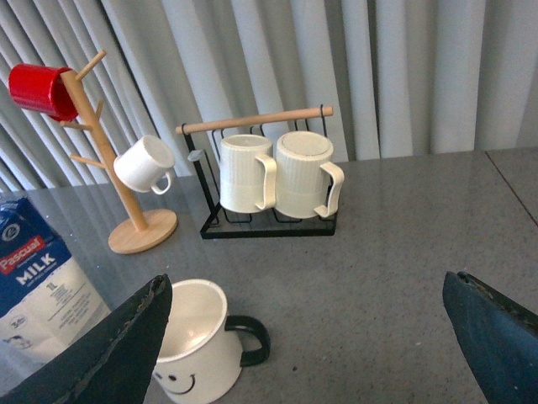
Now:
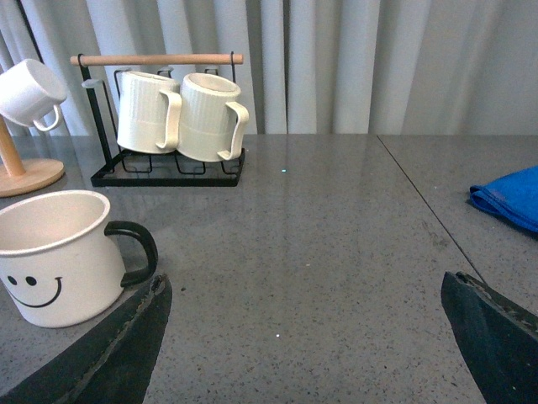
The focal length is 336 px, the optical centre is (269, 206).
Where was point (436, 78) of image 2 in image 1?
out of view
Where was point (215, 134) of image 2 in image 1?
[311, 194]
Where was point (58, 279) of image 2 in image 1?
[192, 375]
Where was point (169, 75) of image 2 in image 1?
[261, 131]
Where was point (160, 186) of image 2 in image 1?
[261, 237]
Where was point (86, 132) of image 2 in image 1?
[189, 172]
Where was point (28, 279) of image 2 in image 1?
[170, 376]
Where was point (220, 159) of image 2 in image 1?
[317, 215]
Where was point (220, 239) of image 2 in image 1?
[324, 306]
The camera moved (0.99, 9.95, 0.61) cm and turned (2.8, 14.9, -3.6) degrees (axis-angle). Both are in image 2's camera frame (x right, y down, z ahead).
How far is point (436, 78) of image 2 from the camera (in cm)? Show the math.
In image 1: out of view, so can't triangulate
Depth by eye: about 67.1 cm
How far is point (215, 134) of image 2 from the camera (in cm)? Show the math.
In image 1: (311, 194)
Lens distortion: small
Without the rotation = (311, 194) rotated by (-2.8, -14.9, 3.6) degrees = (223, 210)
Shift in y = 210 - 134 = 76 px
Pixels from centre = 210 - 206 = 4 px
Depth = (focal length * move down - pixels from centre * move ahead) / shift = (336 * 9.95 - 4 * 0.61) / 76 = (3343.2 - 2.44) / 76 = 3340.76 / 76 = 44.0 cm
